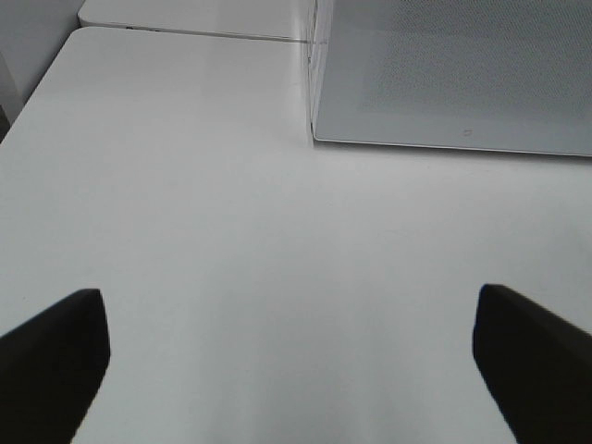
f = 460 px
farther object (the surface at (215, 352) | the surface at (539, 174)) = surface at (539, 174)
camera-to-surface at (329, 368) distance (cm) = 35.1
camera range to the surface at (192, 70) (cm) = 61.1
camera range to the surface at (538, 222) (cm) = 46.1
